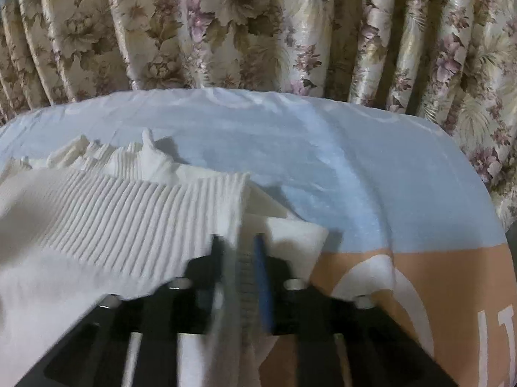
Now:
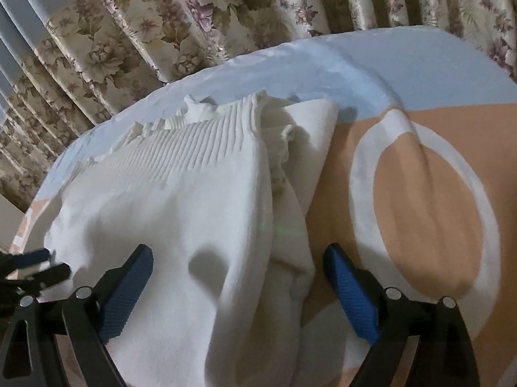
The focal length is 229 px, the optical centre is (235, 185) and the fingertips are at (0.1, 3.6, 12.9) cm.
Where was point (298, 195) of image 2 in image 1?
[258, 358]
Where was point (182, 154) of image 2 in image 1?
[127, 239]
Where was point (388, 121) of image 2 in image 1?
[373, 267]
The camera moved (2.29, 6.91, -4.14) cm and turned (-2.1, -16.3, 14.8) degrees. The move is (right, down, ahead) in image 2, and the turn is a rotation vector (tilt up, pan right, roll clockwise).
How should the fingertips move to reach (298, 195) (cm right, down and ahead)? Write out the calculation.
Match in image 1: (258, 358)
Lens distortion: too large to triangulate
Estimated depth ≈ 13.1 cm
Right of the camera = (x − centre x) × depth / focal length = (298 − 235) × 13.1 / 229 = 3.6 cm
Down from the camera = (y − centre y) × depth / focal length = (195 − 185) × 13.1 / 229 = 0.6 cm
From the fingertips = (right, down, depth) − fingertips = (3.6, 0.6, 13.1) − (0.1, 3.6, 12.9) = (3.5, -3.0, 0.2) cm
Between the fingers? no
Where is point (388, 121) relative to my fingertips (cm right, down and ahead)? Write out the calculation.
Match in image 1: (373, 267)
Lens distortion: significant, but it mostly cancels in the depth
Without the rotation = (373, 267) rotated by (2.1, 16.3, -14.8) degrees = (503, 221)
Shift in x = 503 − 388 = 115 px
Pixels from centre = 503 − 235 = 268 px
Depth = (focal length × move right − pixels from centre × move ahead) / shift = (229 × 2.29 − 268 × (-4.14)) / 115 = (524.41 − (-1109.52)) / 115 = 1633.93 / 115 = 14.2 cm
Right of the camera ≈ 11.8 cm
Down from the camera ≈ -5.0 cm
From the fingertips = (right, down, depth) − fingertips = (11.8, -5.0, 14.2) − (0.1, 3.6, 12.9) = (11.7, -8.6, 1.3) cm
Between the fingers? no
